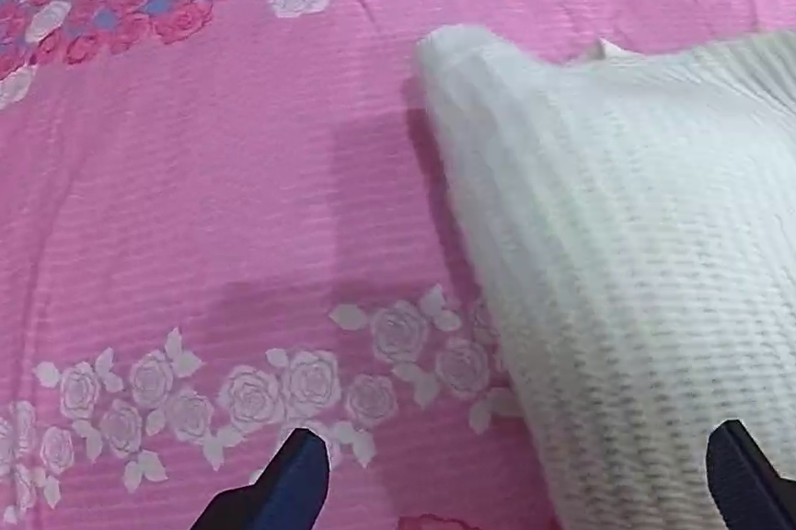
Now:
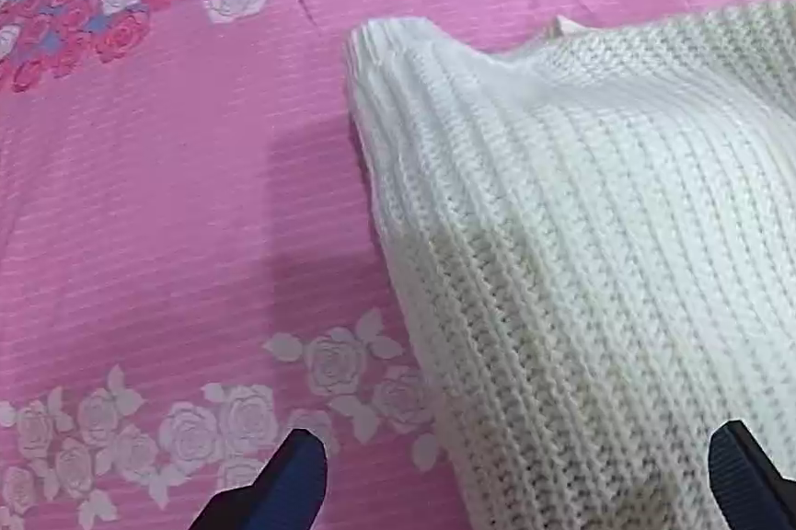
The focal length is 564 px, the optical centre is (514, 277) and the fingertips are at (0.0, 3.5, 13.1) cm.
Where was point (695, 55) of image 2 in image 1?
[722, 81]
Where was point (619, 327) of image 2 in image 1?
[672, 315]
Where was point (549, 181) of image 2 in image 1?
[607, 181]
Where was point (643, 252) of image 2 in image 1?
[690, 250]
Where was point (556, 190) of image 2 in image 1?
[613, 190]
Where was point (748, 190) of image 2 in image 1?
[773, 195]
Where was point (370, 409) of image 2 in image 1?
[431, 376]
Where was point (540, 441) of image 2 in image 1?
[599, 413]
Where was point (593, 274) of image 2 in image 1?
[647, 266]
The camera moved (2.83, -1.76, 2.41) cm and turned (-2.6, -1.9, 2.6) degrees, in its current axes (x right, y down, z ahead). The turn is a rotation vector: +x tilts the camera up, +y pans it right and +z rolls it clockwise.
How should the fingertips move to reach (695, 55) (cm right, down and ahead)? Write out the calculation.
Match in image 1: (722, 81)
Lens distortion: too large to triangulate
Depth by eye ≈ 21.3 cm
Right of the camera ≈ 7.5 cm
Down from the camera ≈ -9.2 cm
From the fingertips = (right, down, depth) − fingertips = (7.5, -9.2, 21.3) − (0.0, 3.5, 13.1) = (7.5, -12.7, 8.2) cm
Between the fingers? no
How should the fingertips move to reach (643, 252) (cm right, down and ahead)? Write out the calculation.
Match in image 1: (690, 250)
Lens distortion: too large to triangulate
Depth by eye ≈ 15.4 cm
Right of the camera = (x − centre x) × depth / focal length = (643 − 514) × 15.4 / 564 = 3.5 cm
Down from the camera = (y − centre y) × depth / focal length = (252 − 277) × 15.4 / 564 = -0.7 cm
From the fingertips = (right, down, depth) − fingertips = (3.5, -0.7, 15.4) − (0.0, 3.5, 13.1) = (3.5, -4.2, 2.3) cm
Between the fingers? no
